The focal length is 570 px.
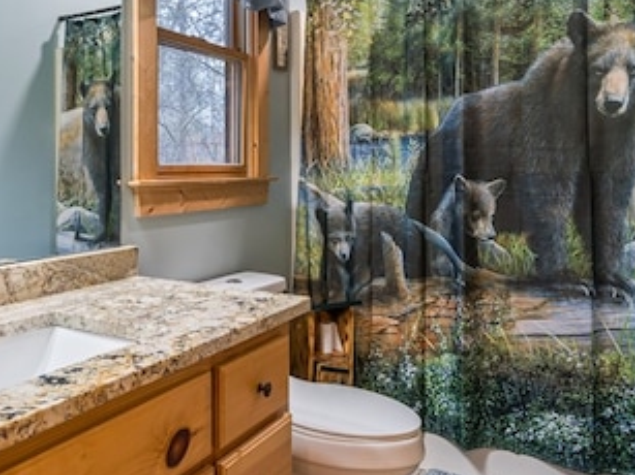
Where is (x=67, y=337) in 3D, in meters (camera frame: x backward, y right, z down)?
(-1.12, -0.51, 0.20)

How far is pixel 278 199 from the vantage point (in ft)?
7.73

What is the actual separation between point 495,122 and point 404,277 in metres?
0.66

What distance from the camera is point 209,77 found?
1896 millimetres

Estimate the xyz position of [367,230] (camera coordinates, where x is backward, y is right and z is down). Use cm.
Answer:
(-232, 18, -4)

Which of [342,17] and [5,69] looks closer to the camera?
[5,69]

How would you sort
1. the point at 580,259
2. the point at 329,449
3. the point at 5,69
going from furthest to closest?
the point at 580,259 > the point at 329,449 > the point at 5,69

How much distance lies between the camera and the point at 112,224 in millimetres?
1525

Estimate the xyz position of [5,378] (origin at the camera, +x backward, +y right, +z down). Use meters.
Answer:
(-1.03, -0.58, 0.26)

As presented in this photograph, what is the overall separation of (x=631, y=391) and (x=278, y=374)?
1.31 m

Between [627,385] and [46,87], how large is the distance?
195 cm

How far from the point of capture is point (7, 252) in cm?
124

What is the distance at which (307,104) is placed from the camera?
2.34 m

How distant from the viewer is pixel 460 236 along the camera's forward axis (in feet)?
7.19

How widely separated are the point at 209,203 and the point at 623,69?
1.38m

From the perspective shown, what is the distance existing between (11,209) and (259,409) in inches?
28.1

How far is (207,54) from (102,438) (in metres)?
1.39

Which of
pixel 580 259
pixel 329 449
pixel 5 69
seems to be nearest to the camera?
pixel 5 69

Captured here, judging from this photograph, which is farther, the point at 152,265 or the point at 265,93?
the point at 265,93

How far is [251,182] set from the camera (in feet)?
6.90

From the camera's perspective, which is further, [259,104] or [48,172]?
[259,104]

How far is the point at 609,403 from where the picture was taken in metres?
2.07

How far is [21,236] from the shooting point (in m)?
1.27
